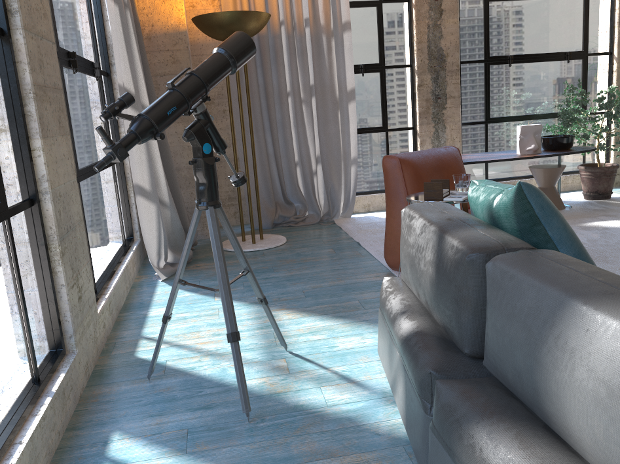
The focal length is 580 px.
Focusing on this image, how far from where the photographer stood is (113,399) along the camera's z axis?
2.34 m

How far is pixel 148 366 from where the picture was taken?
2.62m

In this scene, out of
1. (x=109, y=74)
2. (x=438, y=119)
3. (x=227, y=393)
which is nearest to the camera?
(x=227, y=393)

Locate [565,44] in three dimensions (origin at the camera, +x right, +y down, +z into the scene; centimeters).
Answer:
(269, -198, 608)

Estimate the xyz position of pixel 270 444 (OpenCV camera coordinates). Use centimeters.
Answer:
(-13, 71, 194)

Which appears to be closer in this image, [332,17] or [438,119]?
[332,17]

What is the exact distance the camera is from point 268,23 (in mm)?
5378

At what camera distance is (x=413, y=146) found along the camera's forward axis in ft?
19.8

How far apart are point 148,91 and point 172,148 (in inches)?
32.5

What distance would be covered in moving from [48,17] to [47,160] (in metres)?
0.70

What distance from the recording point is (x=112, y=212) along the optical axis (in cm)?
394

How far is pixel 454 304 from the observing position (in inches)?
65.3

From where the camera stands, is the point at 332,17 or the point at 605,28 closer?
the point at 332,17

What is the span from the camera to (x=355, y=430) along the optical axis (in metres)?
1.98

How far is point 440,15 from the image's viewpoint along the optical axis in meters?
5.72

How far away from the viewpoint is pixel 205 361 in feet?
8.64

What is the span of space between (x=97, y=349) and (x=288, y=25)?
362 cm

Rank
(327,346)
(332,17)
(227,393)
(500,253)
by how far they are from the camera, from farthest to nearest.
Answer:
(332,17) > (327,346) > (227,393) > (500,253)

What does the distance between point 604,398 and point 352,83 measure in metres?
4.84

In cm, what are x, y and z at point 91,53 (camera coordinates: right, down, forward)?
(-142, -116, 380)

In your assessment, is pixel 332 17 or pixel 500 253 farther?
pixel 332 17

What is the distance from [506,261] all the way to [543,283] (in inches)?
6.9

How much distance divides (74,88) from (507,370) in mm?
2767
